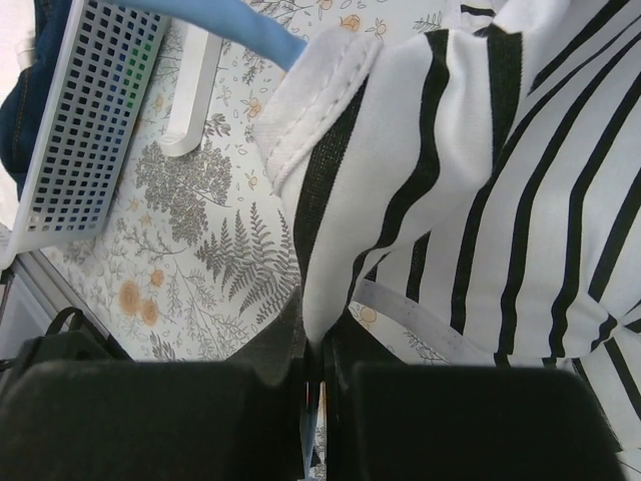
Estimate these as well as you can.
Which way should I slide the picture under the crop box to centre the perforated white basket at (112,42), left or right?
right

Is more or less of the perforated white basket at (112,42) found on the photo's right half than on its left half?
less

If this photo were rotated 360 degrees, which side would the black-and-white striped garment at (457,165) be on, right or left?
right

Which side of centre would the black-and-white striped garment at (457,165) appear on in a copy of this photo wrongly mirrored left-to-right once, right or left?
left

